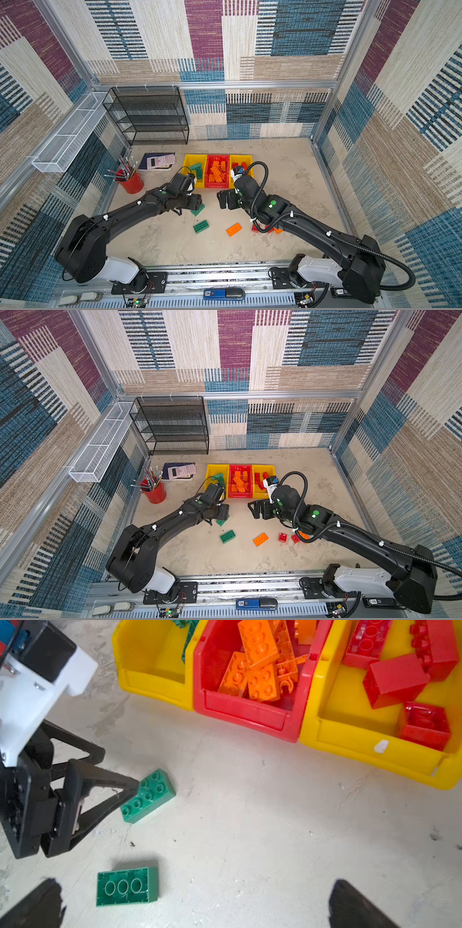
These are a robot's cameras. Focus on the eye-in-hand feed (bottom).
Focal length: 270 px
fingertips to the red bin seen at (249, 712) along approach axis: 20.7 centimetres.
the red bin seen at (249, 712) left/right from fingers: 5.9 centimetres right.
